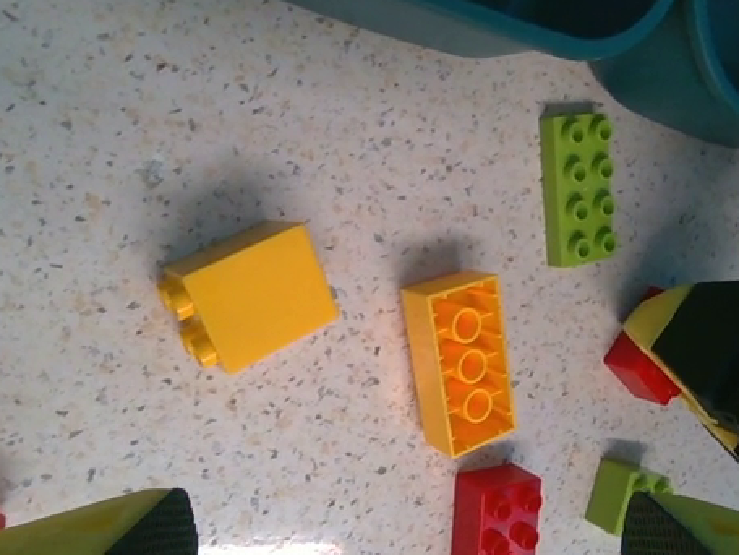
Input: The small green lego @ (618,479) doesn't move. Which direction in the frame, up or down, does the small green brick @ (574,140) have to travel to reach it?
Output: down
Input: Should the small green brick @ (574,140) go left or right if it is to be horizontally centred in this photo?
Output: left
